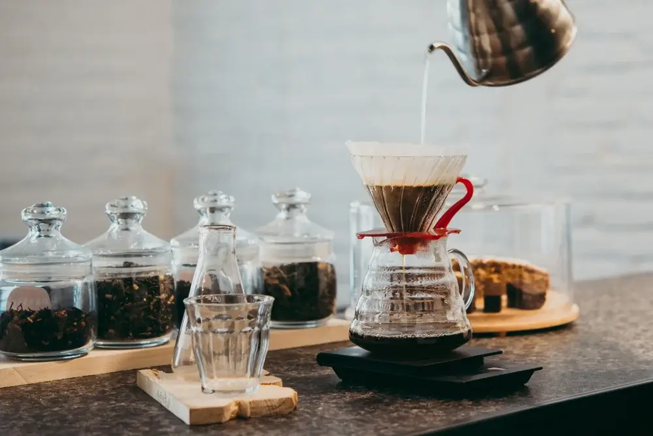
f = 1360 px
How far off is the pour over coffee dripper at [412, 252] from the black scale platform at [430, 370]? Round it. 12 cm
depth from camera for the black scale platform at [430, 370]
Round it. 126 cm
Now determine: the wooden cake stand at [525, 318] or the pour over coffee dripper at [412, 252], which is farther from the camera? The wooden cake stand
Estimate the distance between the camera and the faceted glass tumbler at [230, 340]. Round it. 120 cm
